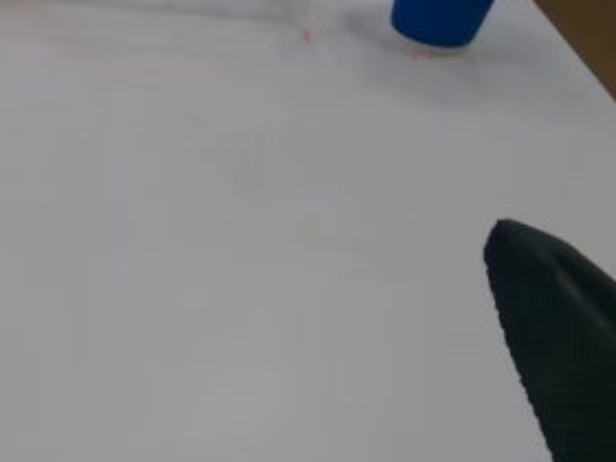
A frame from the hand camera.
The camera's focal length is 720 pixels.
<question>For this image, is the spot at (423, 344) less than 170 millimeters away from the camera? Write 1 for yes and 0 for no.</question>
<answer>0</answer>
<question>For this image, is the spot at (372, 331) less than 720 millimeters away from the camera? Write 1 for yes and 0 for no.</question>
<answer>1</answer>
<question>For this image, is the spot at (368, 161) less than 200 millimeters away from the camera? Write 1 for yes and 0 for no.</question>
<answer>0</answer>
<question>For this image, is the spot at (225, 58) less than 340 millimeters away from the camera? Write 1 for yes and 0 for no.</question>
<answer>0</answer>
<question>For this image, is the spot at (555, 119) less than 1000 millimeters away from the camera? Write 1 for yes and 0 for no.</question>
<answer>1</answer>
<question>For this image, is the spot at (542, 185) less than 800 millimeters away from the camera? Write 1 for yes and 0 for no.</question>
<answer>1</answer>
